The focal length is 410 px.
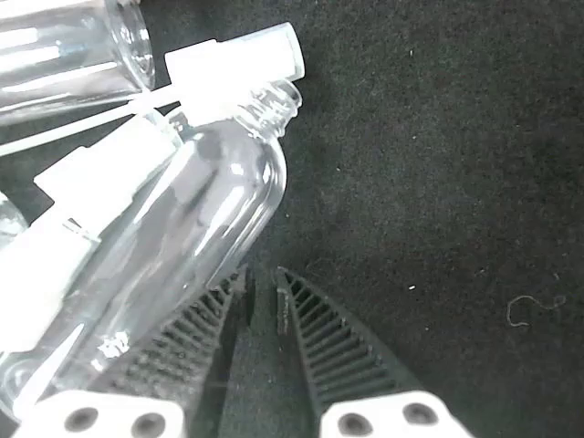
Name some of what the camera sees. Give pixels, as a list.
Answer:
- capless bottle (182, 238)

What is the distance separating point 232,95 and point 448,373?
130 mm

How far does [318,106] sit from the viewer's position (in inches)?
6.25

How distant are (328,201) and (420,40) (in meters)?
0.070

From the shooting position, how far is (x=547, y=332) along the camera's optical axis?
0.512 ft

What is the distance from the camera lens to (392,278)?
6.25 inches

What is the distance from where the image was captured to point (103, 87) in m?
0.148

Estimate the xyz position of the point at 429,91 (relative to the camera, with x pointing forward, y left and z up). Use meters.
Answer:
(0.157, -0.054, 0.046)

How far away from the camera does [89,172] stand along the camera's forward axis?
13.7 centimetres

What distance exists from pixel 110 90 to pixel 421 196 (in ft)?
0.395

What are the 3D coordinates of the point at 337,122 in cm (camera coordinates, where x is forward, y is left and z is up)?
(15.8, -1.9, 3.5)

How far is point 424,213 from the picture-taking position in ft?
0.518

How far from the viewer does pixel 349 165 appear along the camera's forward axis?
0.159 m

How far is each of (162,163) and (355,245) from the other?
7.7 cm

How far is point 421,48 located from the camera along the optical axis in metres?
0.157
